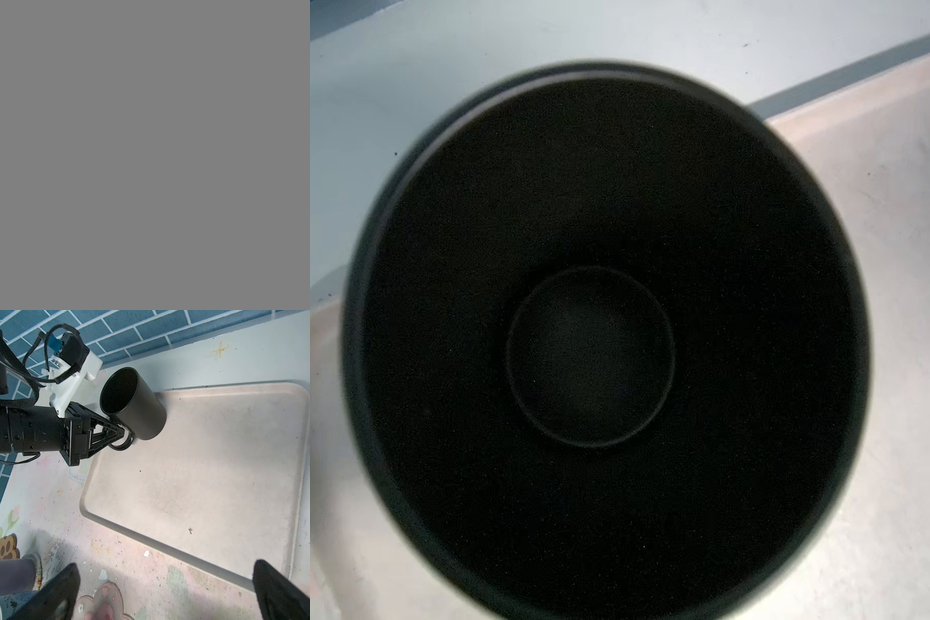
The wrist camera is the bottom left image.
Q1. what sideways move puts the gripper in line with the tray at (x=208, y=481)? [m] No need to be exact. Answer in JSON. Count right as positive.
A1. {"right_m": 0.07}

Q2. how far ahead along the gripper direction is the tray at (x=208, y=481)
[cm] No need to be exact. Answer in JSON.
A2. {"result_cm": 18}

